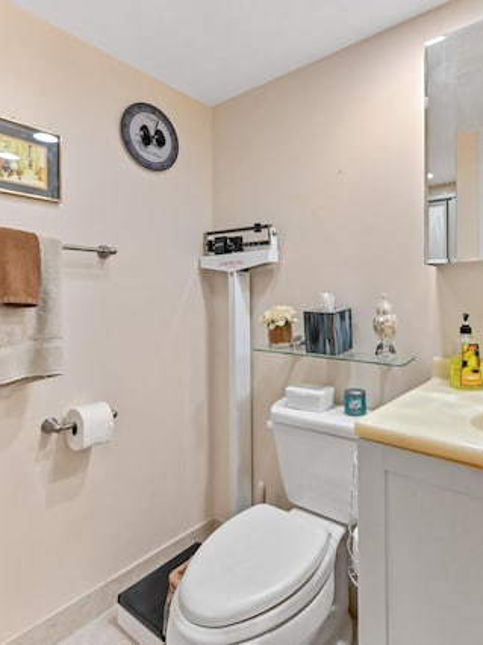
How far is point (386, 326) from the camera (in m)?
1.312
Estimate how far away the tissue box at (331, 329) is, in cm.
138.5
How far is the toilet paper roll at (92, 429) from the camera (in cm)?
137.1
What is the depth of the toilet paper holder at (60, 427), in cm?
134.9
